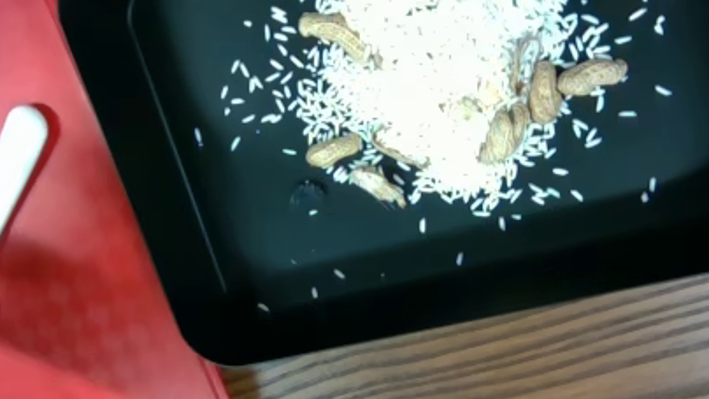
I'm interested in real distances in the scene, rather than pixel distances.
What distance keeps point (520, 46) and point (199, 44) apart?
0.140 m

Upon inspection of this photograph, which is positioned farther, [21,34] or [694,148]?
[21,34]

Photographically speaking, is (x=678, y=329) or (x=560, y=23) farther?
(x=678, y=329)

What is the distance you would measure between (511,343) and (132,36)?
0.229 meters

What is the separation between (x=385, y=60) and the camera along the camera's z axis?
0.249 m

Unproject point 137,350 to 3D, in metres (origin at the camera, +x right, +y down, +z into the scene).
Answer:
(-0.119, 0.083, 0.300)

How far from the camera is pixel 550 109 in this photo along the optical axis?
245mm

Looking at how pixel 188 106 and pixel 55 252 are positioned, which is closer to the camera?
pixel 188 106

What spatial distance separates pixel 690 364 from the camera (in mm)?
267

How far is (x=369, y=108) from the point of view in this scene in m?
0.255

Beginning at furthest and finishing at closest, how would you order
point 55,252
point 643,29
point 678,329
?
1. point 55,252
2. point 678,329
3. point 643,29

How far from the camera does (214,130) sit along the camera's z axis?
10.57 inches

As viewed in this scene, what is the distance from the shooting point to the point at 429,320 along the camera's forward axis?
0.801 feet

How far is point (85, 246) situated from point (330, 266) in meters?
0.132

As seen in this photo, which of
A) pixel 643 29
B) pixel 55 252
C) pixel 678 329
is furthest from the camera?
pixel 55 252

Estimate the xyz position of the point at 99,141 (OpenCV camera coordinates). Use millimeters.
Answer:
(-127, -29, 277)

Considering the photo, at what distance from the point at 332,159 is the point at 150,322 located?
0.442ft

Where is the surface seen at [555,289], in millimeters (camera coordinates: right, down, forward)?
(82, 37, 239)

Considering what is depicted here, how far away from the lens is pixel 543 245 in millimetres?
262

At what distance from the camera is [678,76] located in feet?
0.791

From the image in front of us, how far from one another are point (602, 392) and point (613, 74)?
0.147 meters

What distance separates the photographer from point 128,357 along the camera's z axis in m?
0.302

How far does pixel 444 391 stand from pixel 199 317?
0.418 feet
